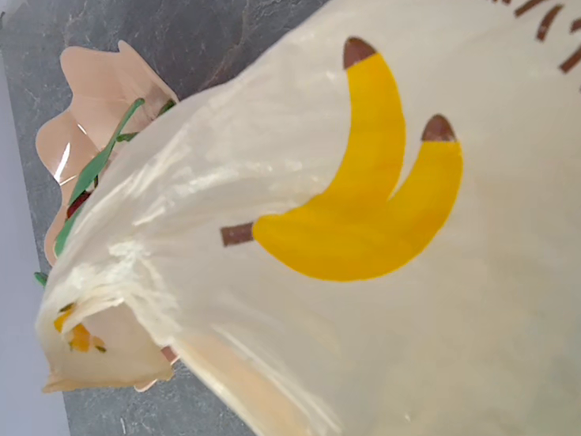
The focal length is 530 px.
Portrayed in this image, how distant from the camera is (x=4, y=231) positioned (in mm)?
757

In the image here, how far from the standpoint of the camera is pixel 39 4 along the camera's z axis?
24.42 inches

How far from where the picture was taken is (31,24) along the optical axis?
2.119 feet

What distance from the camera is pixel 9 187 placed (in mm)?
765

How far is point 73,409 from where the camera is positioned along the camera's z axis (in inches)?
27.66

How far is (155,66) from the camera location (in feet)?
1.526
